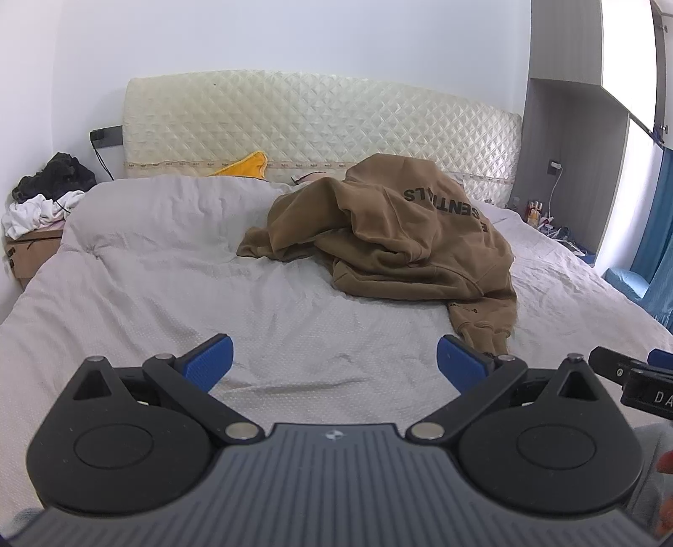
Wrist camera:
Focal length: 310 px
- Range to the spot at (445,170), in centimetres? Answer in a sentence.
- That's 133.2 centimeters.
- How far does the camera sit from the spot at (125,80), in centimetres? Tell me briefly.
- Around 96.2 centimeters.
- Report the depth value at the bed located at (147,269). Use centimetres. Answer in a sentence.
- It's about 63.5 centimeters away.
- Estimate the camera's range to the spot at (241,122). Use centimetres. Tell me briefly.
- Estimated at 109.1 centimeters.
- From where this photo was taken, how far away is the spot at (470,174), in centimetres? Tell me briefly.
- 136.5 centimeters from the camera.
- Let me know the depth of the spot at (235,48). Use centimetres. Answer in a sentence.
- The spot at (235,48) sits about 103.6 centimeters away.
